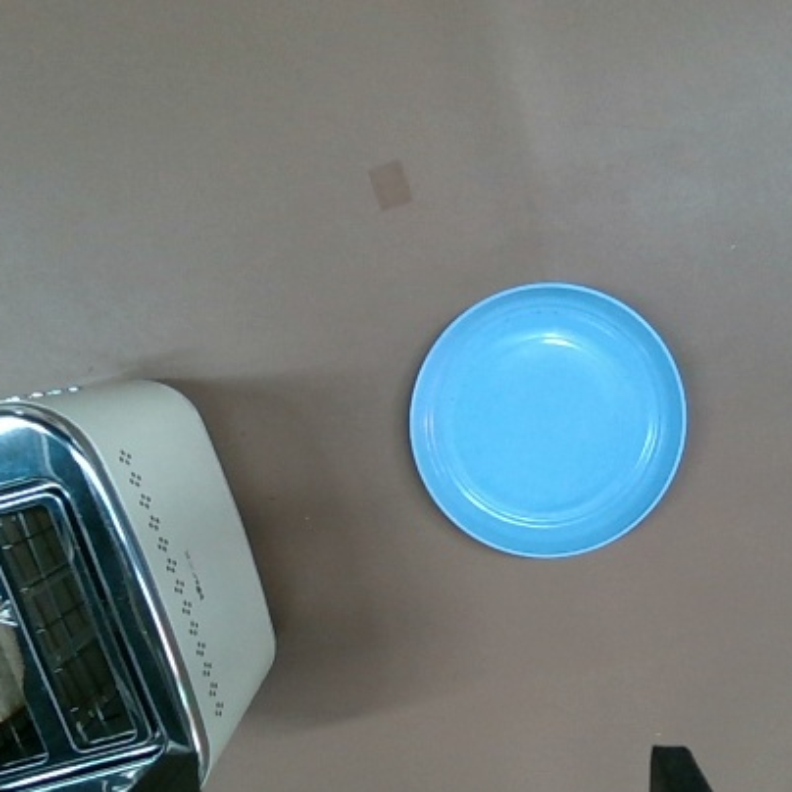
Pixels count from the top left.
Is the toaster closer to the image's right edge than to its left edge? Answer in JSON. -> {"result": "no"}
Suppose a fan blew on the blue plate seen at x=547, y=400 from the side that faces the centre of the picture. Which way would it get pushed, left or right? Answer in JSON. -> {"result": "right"}
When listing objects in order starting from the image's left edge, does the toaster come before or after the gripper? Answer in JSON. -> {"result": "before"}
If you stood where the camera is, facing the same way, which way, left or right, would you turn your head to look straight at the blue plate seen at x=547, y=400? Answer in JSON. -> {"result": "right"}
